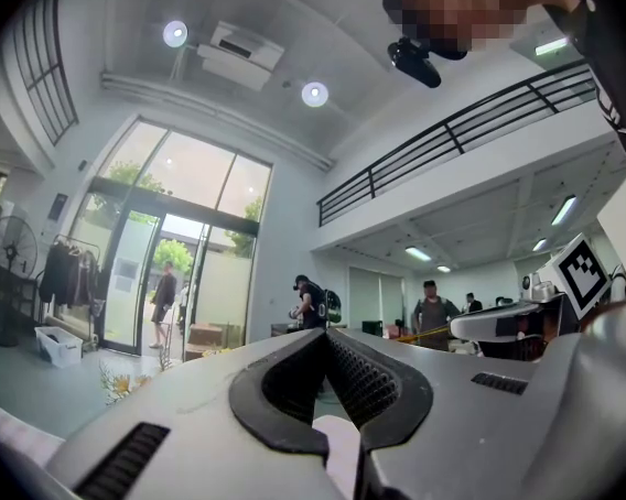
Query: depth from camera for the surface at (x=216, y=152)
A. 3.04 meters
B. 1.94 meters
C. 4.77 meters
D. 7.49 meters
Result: A
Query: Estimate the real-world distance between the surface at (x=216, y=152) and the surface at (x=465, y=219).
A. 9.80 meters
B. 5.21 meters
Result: B
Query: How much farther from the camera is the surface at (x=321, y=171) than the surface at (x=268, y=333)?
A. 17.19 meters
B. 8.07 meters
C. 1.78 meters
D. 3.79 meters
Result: C
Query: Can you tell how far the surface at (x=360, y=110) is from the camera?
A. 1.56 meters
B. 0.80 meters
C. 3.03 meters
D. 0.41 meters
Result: C
